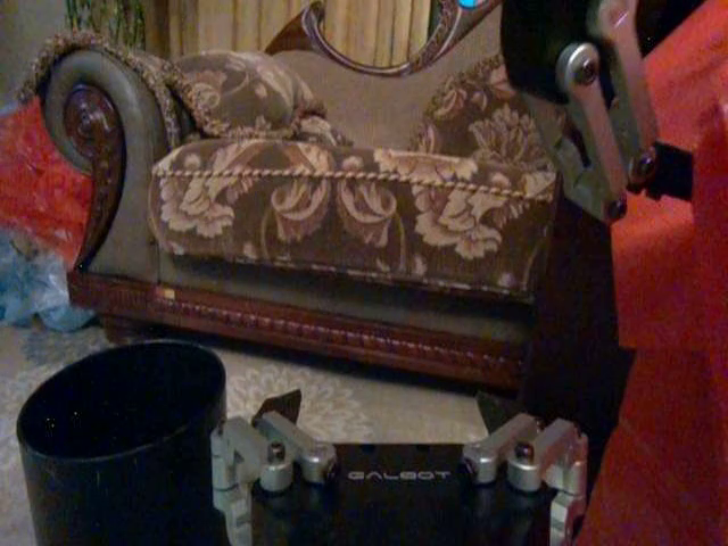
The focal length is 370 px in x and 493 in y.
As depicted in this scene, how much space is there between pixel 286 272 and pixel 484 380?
0.541m

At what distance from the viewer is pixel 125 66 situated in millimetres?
906

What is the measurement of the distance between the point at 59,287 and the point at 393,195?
0.988 m

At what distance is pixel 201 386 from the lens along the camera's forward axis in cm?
57.1

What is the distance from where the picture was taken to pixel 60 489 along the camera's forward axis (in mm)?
370

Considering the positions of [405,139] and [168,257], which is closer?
[168,257]

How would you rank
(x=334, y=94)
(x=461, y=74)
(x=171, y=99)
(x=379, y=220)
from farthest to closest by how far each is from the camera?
(x=334, y=94) → (x=461, y=74) → (x=171, y=99) → (x=379, y=220)

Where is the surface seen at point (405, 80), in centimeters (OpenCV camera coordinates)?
(16.6, -66.8, 164.4)

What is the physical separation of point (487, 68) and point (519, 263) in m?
0.830

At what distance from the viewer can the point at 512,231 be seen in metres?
0.784

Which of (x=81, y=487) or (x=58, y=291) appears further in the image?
(x=58, y=291)

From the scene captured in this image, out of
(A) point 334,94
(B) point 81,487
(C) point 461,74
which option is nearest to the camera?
(B) point 81,487

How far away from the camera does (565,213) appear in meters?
0.480

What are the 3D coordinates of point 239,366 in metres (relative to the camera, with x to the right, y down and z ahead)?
(-0.365, 0.185, 1.045)

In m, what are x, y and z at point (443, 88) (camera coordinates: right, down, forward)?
(0.284, -0.547, 1.400)

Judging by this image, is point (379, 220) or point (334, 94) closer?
point (379, 220)

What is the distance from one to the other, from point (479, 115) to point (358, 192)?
0.732 metres

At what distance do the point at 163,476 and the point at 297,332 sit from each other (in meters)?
0.575

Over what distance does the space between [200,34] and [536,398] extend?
2.606 meters

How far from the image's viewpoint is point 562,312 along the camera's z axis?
0.479m

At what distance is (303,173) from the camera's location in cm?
83.2

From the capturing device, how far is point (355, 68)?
1669 mm

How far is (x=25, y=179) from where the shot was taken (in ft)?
3.554
